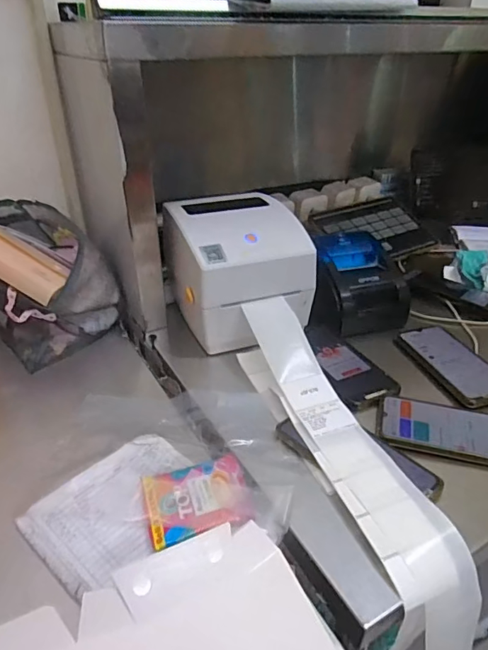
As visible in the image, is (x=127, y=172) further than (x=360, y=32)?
No

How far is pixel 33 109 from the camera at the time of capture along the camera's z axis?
80.1 cm

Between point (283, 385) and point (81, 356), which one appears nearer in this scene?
point (283, 385)

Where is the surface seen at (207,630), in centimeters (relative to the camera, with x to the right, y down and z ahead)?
(-2.9, 24.3, 36.9)

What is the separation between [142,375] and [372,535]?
48.2cm

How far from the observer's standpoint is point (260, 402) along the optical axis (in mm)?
594

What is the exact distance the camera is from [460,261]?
90.5 centimetres

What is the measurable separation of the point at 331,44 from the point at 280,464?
1.361m

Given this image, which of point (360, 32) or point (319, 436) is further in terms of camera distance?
point (360, 32)

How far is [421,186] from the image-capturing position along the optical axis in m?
1.154

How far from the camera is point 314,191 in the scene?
1.091m

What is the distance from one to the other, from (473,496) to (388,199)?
72.0 centimetres

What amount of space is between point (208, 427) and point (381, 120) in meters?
1.346

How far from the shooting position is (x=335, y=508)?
0.458m

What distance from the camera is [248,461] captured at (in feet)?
1.690

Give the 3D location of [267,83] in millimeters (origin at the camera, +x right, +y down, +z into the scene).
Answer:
(71, -729, 1447)

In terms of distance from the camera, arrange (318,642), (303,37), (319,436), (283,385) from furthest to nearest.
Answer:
(303,37), (283,385), (319,436), (318,642)

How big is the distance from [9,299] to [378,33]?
1330mm

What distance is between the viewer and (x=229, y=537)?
420 mm

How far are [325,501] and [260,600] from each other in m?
0.116

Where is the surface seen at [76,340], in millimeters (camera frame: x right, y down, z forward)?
(-262, 25, 739)

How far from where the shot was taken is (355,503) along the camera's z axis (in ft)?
1.469

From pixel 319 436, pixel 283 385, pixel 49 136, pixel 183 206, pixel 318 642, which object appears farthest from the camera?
pixel 49 136
